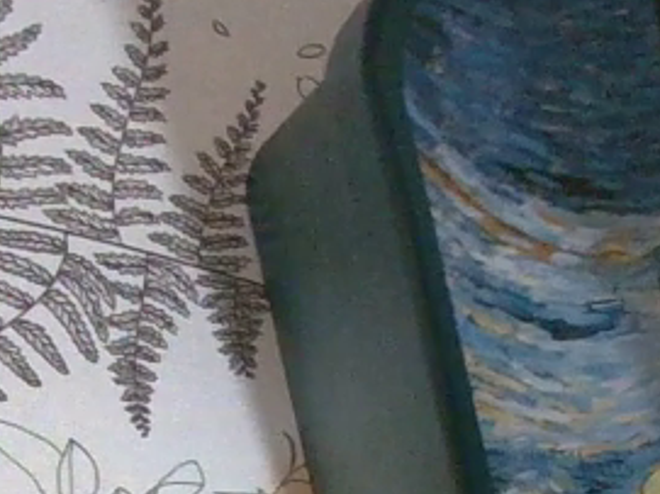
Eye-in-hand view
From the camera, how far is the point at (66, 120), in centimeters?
~15.4 centimeters
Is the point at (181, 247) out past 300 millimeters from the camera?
no
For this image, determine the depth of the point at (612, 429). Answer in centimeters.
~9.5 centimeters
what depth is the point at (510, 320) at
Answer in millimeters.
~94 millimeters
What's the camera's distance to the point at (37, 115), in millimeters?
~153 millimeters
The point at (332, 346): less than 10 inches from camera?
yes
